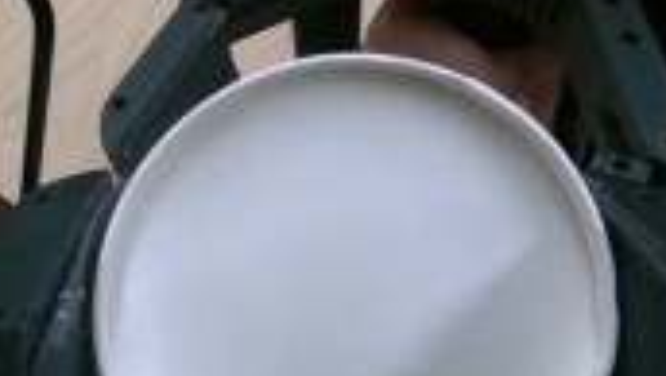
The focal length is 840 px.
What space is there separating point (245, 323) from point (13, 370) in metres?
0.025

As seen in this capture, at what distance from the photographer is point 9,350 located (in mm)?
67

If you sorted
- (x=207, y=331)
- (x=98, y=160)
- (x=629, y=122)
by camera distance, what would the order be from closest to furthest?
(x=207, y=331)
(x=629, y=122)
(x=98, y=160)

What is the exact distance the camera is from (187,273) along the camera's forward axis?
8.5cm

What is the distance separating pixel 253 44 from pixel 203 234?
382 millimetres

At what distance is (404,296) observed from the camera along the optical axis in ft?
0.284

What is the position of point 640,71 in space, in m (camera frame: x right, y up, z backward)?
(0.056, 0.021, -0.158)

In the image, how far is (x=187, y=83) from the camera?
6.48 inches

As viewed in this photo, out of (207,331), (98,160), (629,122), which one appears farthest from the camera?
(98,160)

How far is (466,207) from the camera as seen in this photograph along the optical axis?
8.8cm

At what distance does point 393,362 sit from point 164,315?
0.024m

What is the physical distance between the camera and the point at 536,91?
19.4cm

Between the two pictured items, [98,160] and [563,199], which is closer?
[563,199]

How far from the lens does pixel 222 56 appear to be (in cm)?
17.3

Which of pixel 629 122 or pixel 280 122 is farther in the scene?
pixel 629 122

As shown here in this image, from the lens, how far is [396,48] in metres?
0.206

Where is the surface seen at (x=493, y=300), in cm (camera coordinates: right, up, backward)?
(1.6, -1.1, -8.7)

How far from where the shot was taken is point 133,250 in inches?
3.34

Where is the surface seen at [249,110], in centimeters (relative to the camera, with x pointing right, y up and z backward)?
(-0.9, 0.8, -8.7)

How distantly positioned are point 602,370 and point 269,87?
4.4cm
